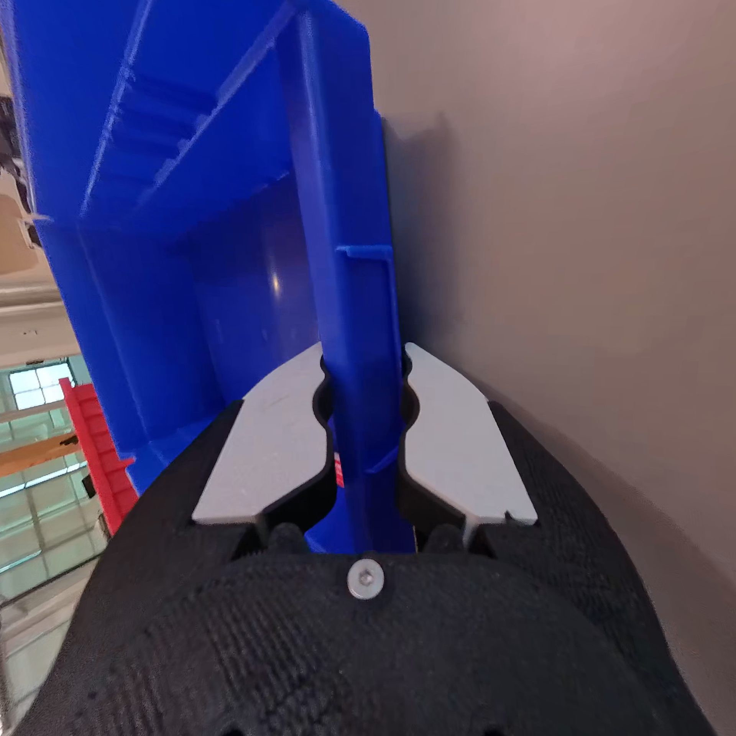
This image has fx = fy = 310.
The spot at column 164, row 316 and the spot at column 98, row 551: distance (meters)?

Looks like 6.262 m.

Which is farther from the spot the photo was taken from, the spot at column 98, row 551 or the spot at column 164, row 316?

That would be the spot at column 98, row 551.

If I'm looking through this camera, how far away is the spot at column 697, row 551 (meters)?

About 0.092 m.

